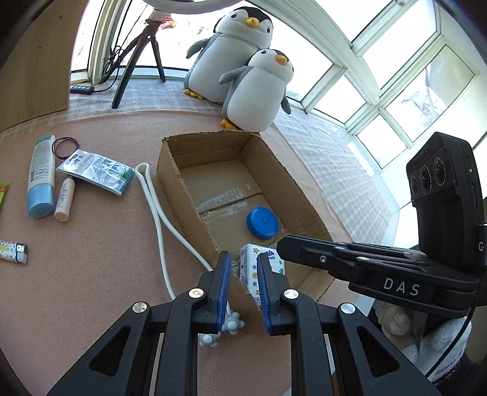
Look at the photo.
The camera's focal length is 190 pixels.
I'm wondering whether the blue round lid at pixel 262,222 is less wide than 2.6 cm. -> No.
Which of the two, the blue round lid at pixel 262,222 or the foil sachet at pixel 96,170, is further from the camera? -> The blue round lid.
What's the 3D distance the blue round lid at pixel 262,222 to the cardboard box at pixel 170,170? -> 14.8 cm.
